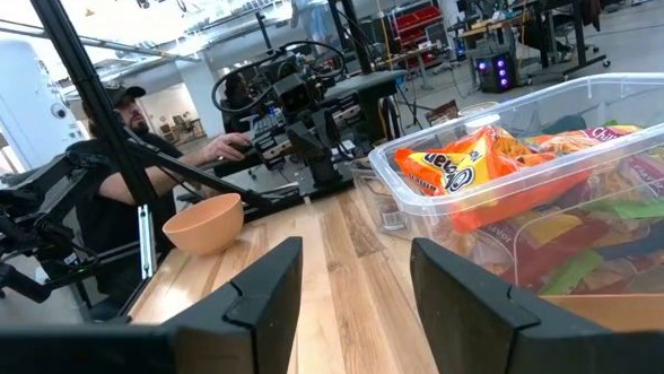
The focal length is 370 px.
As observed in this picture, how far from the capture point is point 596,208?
0.25 m

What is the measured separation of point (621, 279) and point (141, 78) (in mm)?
5320

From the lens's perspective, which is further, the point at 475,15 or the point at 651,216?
the point at 475,15

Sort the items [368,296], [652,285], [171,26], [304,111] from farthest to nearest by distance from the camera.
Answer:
[171,26] > [304,111] > [368,296] > [652,285]

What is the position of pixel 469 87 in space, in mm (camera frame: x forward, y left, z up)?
(4933, -1826, 1325)

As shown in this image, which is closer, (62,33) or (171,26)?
(62,33)

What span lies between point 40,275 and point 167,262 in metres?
0.32

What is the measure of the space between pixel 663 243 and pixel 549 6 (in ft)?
17.54

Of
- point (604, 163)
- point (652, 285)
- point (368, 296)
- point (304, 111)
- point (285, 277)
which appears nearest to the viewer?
point (285, 277)

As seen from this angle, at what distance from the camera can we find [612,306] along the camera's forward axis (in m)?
0.26

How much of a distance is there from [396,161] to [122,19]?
17.262 ft

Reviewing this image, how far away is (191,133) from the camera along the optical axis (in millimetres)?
4841

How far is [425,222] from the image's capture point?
248 millimetres

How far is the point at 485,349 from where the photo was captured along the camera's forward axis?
0.07 m

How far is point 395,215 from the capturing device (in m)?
0.53

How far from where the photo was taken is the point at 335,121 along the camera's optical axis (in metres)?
0.60

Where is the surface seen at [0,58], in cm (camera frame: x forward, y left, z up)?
(331.2, 307.8, 119.6)

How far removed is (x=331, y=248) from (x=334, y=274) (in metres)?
0.07

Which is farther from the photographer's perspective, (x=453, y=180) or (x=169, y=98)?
(x=169, y=98)

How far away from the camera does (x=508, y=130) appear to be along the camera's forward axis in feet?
1.29

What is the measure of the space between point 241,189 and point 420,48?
14.622ft

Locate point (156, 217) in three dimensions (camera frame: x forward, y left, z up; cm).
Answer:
(74.7, 36.4, -6.3)

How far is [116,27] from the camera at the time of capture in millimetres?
4438
